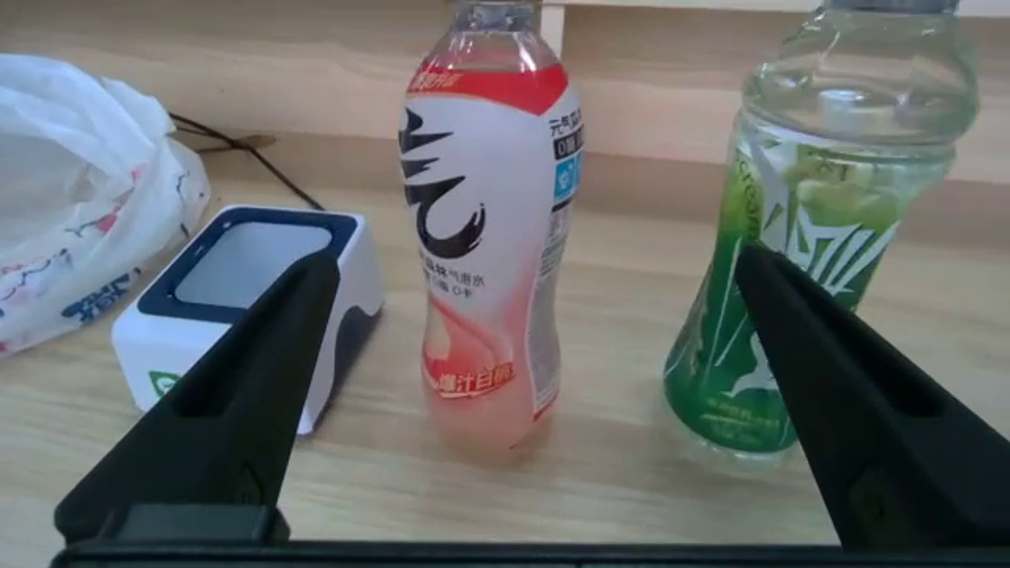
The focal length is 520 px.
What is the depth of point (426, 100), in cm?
15.6
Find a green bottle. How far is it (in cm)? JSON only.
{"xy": [805, 205], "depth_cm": 16.5}
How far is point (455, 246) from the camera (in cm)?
17.7
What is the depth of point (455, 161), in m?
0.16
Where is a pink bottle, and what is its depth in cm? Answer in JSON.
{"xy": [491, 237], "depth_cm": 17.2}
